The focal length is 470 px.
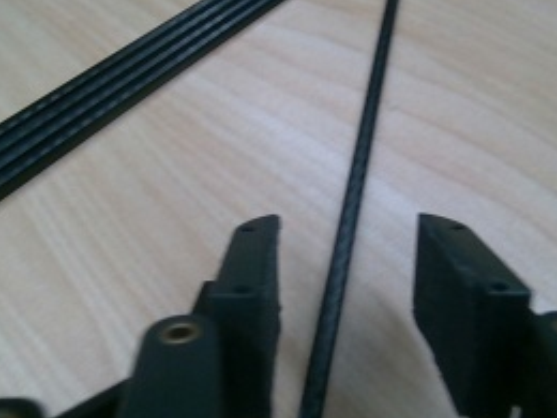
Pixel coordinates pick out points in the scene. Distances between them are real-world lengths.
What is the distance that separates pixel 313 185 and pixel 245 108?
0.04m

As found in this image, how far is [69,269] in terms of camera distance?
0.13m

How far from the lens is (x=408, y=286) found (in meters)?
0.12

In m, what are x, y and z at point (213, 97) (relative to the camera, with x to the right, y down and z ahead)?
(-0.021, -0.036, 0.153)

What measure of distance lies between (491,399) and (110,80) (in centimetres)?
14.2

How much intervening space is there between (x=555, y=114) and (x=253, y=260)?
0.12m

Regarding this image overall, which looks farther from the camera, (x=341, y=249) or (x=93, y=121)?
(x=93, y=121)

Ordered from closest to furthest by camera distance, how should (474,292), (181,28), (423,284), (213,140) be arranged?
(474,292) < (423,284) < (213,140) < (181,28)

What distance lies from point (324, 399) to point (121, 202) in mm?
78

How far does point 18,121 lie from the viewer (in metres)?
0.15

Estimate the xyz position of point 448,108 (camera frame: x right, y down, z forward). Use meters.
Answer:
(0.054, -0.032, 0.145)

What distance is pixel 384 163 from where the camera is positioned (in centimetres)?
13.7

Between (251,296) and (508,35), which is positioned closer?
(251,296)

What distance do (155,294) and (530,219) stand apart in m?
0.10

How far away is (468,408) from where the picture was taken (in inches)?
2.81

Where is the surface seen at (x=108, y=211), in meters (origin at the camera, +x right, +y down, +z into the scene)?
(-0.048, 0.001, 0.135)

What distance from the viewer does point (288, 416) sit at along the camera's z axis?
0.347 ft

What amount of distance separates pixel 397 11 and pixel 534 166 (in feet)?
0.25

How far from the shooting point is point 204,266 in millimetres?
125

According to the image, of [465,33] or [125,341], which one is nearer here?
[125,341]

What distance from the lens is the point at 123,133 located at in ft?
0.49

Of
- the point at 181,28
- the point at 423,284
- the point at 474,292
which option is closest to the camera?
the point at 474,292

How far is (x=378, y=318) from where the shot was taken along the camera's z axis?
11.5 cm
